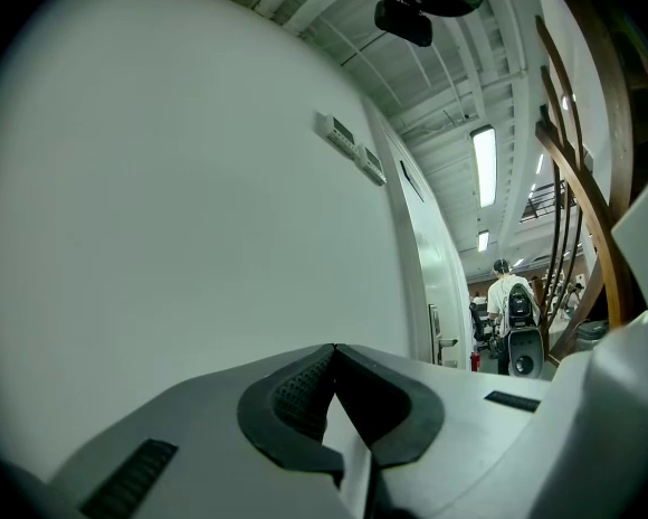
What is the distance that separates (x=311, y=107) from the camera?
27.6 cm

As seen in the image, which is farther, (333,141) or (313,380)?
(333,141)

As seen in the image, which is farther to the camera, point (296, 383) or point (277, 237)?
point (277, 237)

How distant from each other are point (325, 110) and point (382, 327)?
18.42 inches

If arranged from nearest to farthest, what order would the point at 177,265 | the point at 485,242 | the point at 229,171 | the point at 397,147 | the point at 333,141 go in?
the point at 177,265
the point at 229,171
the point at 333,141
the point at 397,147
the point at 485,242

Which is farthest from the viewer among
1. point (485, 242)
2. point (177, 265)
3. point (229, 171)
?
point (485, 242)

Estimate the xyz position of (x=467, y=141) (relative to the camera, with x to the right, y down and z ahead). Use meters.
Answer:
(1.496, -1.267, 1.227)

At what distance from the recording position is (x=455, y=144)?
130.8 cm

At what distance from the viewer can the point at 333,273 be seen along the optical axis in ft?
0.651

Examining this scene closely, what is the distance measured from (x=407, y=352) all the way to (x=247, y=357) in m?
0.306

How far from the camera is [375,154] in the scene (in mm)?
467

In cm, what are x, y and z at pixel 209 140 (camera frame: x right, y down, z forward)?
(-11.1, -11.4, 12.6)

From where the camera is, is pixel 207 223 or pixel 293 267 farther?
pixel 293 267

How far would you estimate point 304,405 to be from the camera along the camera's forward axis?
0.071 metres

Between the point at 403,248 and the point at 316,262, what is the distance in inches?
11.63

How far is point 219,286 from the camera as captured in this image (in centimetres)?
11.2

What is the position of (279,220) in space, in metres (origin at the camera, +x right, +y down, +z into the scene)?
(-0.044, -0.038, 0.164)

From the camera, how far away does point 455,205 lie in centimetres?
222.3

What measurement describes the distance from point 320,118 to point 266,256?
0.322m

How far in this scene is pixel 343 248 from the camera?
0.224 metres

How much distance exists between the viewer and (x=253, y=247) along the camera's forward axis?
0.138 metres

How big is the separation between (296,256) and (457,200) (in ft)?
9.896

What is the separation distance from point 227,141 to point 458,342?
1461mm
